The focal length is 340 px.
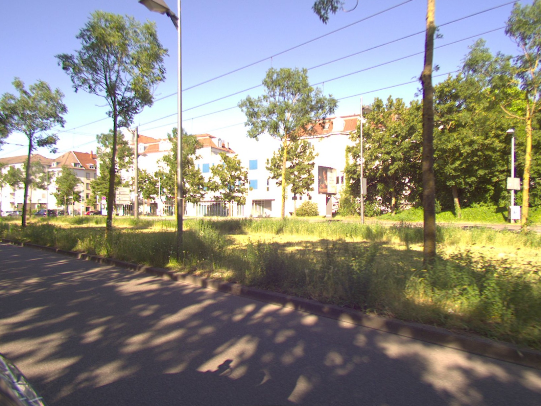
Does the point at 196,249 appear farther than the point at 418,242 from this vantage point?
No

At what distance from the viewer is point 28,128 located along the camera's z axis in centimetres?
1682

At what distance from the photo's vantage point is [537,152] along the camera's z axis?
983 inches

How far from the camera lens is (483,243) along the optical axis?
11.1 metres

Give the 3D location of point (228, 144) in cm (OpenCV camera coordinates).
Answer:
(-929, -1260, 7470)

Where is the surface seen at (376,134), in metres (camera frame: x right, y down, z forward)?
(10.66, -6.70, 33.68)

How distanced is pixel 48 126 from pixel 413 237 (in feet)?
58.7

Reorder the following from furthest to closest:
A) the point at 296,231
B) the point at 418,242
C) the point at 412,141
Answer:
the point at 412,141, the point at 296,231, the point at 418,242

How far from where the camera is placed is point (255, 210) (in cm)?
5856

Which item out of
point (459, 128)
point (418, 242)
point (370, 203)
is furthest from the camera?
point (370, 203)

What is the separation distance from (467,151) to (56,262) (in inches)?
911

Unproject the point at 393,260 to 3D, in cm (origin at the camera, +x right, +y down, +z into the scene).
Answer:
(305, 138, 829)

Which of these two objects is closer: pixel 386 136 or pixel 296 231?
pixel 296 231

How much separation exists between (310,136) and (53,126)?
548 inches

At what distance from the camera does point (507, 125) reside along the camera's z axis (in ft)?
73.6

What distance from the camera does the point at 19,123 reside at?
16.6 metres

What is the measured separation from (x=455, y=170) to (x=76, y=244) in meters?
23.5

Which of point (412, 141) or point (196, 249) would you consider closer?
point (196, 249)

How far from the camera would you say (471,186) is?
92.1 feet

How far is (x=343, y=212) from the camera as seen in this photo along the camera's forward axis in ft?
121

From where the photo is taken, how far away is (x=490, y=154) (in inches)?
912

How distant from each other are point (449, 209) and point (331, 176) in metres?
12.0

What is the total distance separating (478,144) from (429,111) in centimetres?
2047
